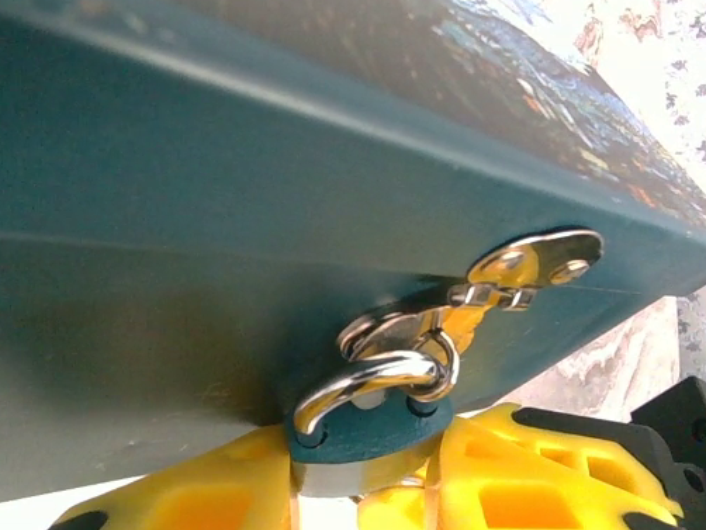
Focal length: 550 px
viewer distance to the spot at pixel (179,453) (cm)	9
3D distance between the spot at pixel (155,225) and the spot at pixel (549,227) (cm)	4
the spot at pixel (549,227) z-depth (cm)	6
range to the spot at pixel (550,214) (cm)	6
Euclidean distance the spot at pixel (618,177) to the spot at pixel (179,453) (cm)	8
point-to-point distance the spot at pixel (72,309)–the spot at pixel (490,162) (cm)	4
